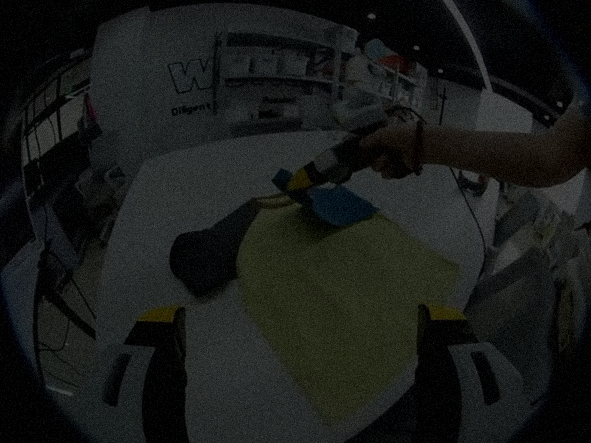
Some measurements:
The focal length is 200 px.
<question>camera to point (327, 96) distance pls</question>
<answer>roughly 110.8 in</answer>
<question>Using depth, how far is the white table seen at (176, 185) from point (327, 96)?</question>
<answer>roughly 124.8 in</answer>
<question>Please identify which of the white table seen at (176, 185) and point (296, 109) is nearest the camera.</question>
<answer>the white table seen at (176, 185)</answer>
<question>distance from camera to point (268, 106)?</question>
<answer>roughly 98.2 in</answer>
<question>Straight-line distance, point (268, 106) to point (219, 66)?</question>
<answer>roughly 38.3 in</answer>
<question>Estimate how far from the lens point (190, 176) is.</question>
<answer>roughly 22.5 in</answer>
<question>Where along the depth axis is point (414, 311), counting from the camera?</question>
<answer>roughly 9.3 in</answer>
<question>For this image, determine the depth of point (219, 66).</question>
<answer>roughly 68.6 in</answer>
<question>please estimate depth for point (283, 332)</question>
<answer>roughly 8.5 in</answer>
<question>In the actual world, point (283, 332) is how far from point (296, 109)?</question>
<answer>roughly 98.5 in</answer>
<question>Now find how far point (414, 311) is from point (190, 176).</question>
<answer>roughly 27.3 in</answer>
